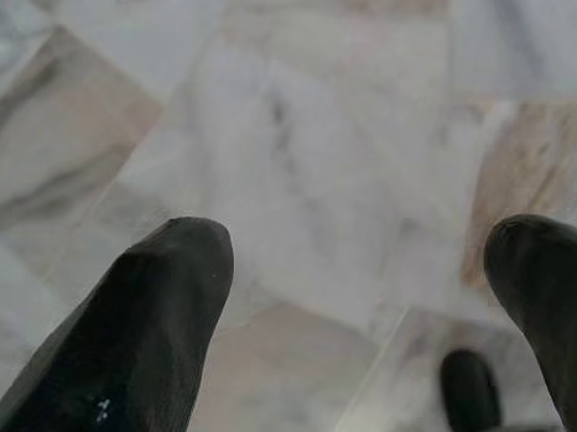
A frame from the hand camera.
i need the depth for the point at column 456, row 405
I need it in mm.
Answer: 620 mm.
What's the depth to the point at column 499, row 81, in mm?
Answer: 669 mm.
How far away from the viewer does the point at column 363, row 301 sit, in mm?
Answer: 681 mm.
